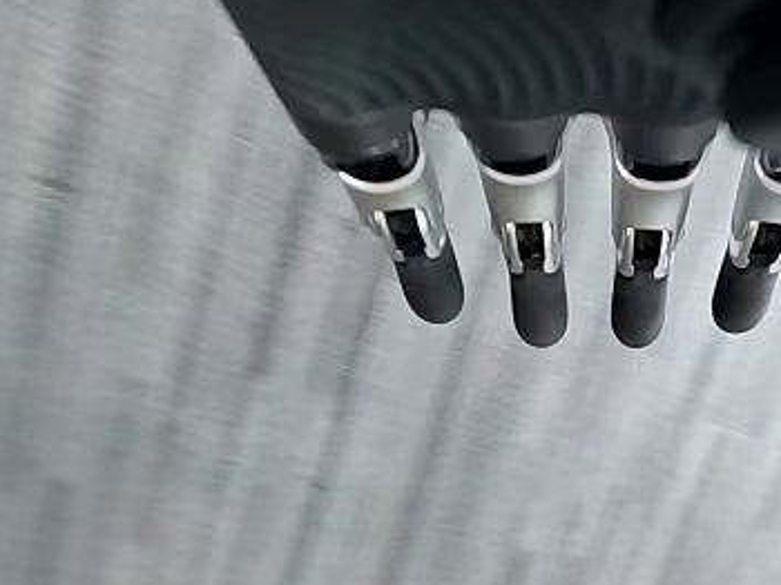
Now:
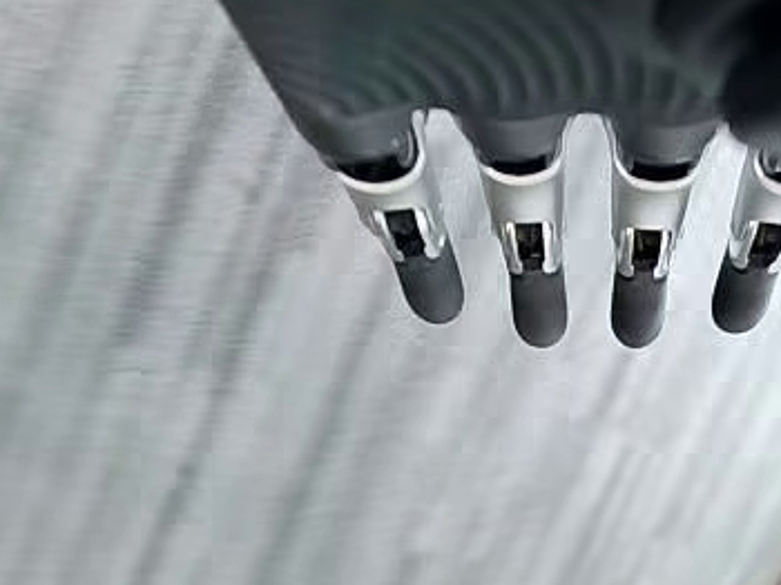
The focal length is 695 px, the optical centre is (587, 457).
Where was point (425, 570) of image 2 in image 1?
[532, 568]
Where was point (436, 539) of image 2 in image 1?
[540, 538]
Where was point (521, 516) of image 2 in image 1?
[620, 511]
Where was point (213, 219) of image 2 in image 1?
[324, 258]
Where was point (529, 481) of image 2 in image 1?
[626, 476]
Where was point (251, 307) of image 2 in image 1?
[361, 333]
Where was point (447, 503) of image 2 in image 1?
[548, 502]
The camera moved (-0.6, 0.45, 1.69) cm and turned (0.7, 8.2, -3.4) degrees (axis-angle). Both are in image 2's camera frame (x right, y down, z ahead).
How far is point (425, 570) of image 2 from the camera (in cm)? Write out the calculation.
In image 1: (532, 568)
Lens distortion: small
Without the rotation = (532, 568) rotated by (-0.7, -8.2, 3.4) degrees = (423, 573)
Parallax in y = 573 - 570 = 3 px, too small to triangulate
Depth by eye ~ 78.1 cm
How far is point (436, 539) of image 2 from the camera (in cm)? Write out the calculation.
In image 1: (540, 538)
Lens distortion: small
Without the rotation = (540, 538) rotated by (-0.7, -8.2, 3.4) degrees = (433, 542)
Parallax in x = 433 - 436 = -3 px, too small to triangulate
Depth by eye ~ 77.4 cm
